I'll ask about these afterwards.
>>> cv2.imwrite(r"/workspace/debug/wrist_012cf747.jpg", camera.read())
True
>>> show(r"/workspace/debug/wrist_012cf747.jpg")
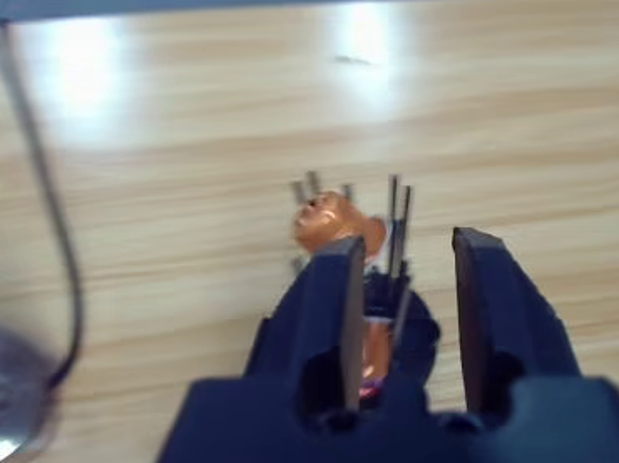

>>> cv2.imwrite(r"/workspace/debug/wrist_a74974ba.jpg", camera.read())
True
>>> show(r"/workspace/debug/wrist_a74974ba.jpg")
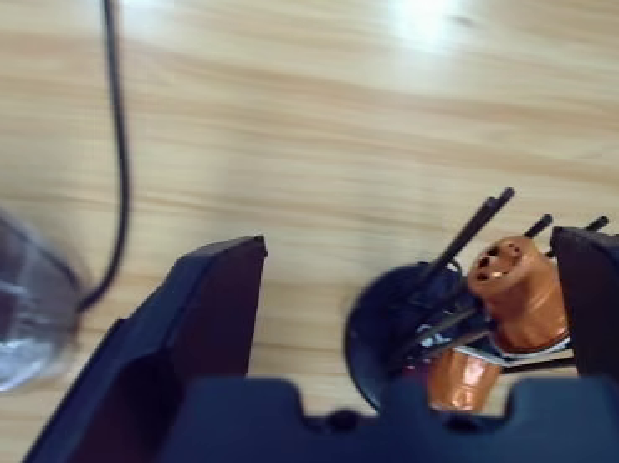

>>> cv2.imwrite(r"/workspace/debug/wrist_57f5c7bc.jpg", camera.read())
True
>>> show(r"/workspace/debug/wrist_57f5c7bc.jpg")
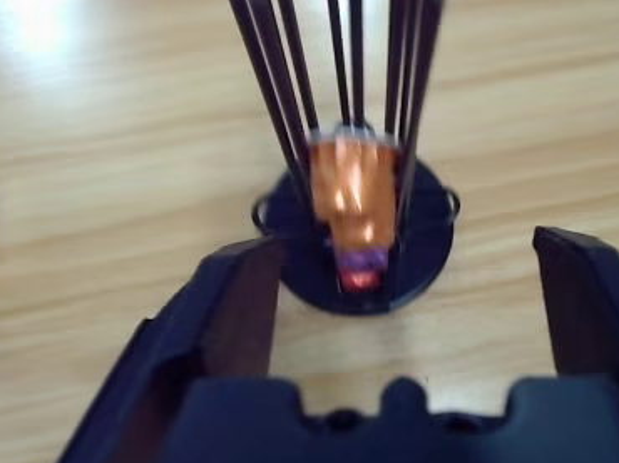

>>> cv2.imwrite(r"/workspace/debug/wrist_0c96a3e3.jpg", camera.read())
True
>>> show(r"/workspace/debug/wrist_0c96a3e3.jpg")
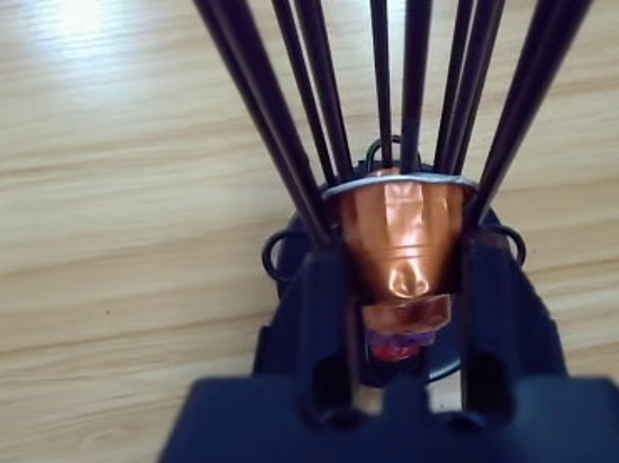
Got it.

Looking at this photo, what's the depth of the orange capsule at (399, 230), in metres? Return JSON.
{"answer_m": 0.103}
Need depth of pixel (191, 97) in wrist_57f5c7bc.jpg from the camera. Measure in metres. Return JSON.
{"answer_m": 0.340}
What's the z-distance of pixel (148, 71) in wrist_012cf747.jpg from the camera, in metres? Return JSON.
{"answer_m": 0.508}
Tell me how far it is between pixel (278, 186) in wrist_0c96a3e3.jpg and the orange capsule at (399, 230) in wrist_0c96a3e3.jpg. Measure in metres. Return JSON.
{"answer_m": 0.162}
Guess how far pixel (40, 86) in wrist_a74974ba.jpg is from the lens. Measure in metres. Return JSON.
{"answer_m": 0.397}
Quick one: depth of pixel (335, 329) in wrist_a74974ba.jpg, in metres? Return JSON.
{"answer_m": 0.339}
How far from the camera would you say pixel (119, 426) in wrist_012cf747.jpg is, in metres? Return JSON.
{"answer_m": 0.370}
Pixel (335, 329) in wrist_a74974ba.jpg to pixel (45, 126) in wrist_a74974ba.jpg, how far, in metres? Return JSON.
{"answer_m": 0.246}
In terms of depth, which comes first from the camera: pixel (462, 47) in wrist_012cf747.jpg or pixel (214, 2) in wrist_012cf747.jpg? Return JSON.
{"answer": "pixel (462, 47) in wrist_012cf747.jpg"}
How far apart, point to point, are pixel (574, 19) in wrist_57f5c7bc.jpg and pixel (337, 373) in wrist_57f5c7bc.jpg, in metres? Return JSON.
{"answer_m": 0.293}
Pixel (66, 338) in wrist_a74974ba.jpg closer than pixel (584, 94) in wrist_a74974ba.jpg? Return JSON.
{"answer": true}
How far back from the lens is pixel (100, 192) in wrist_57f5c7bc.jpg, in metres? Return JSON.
{"answer_m": 0.322}
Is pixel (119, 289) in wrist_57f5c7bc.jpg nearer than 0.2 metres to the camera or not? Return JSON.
{"answer": false}
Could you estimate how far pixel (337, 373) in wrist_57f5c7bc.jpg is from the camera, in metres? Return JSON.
{"answer_m": 0.269}
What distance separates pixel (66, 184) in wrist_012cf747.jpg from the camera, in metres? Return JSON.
{"answer_m": 0.461}
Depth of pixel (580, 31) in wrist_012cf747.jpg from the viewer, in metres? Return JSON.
{"answer_m": 0.491}
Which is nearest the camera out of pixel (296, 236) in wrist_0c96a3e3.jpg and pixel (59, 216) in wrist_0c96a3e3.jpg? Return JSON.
{"answer": "pixel (296, 236) in wrist_0c96a3e3.jpg"}
